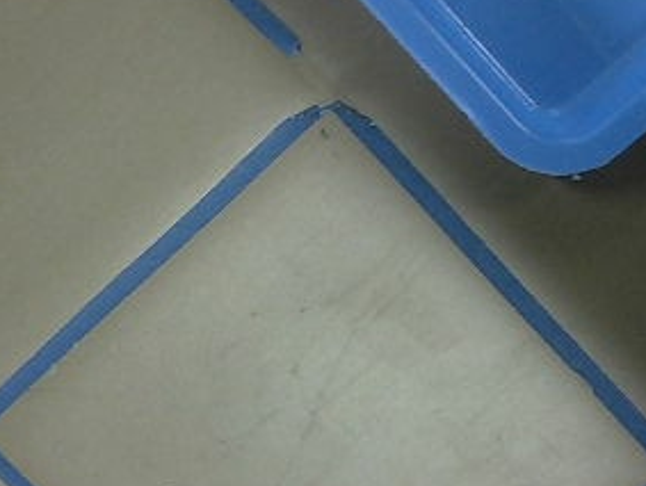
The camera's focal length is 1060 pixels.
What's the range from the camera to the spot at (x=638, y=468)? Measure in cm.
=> I'd estimate 47.1cm.
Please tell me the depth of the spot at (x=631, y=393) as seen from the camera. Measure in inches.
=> Approximately 18.2in.
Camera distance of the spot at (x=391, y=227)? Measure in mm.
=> 458mm, roughly.
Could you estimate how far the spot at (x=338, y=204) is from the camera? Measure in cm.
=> 45.8cm from the camera.
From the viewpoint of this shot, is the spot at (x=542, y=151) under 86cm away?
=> yep
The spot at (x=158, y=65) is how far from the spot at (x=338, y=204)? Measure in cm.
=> Just about 9.8cm.
